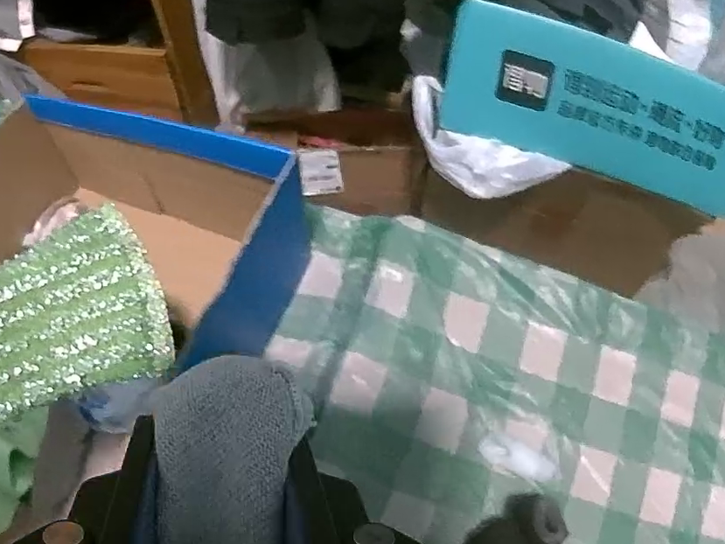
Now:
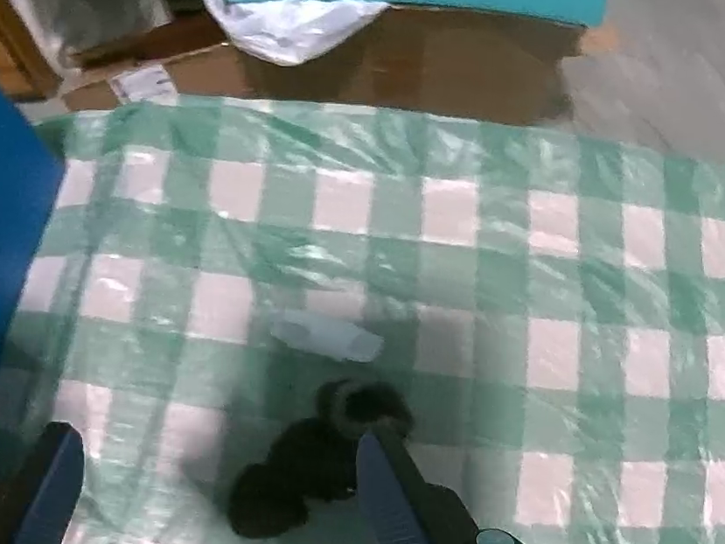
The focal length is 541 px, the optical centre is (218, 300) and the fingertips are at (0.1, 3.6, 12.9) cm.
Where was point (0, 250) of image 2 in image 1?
[253, 323]
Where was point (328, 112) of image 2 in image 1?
[542, 273]
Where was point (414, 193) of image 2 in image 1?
[594, 356]
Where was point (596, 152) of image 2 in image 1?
[718, 346]
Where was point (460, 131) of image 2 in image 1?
[633, 312]
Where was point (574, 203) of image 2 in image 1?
[696, 384]
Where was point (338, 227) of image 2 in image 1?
[536, 372]
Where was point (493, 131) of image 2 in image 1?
[654, 316]
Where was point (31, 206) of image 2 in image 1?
[280, 287]
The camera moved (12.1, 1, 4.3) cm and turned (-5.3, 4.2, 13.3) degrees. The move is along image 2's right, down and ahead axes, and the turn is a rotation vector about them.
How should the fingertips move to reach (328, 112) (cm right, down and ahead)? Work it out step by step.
In image 1: (542, 273)
Lens distortion: too large to triangulate
Depth ≈ 28.3 cm
Right of the camera ≈ 6.1 cm
Down from the camera ≈ -10.4 cm
From the fingertips = (right, down, depth) − fingertips = (6.1, -10.4, 28.3) − (0.1, 3.6, 12.9) = (6.0, -14.0, 15.4) cm
Between the fingers? no
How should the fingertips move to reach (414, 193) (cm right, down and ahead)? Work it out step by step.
In image 1: (594, 356)
Lens distortion: too large to triangulate
Depth ≈ 26.7 cm
Right of the camera ≈ 10.3 cm
Down from the camera ≈ -5.6 cm
From the fingertips = (right, down, depth) − fingertips = (10.3, -5.6, 26.7) − (0.1, 3.6, 12.9) = (10.2, -9.2, 13.8) cm
Between the fingers? no
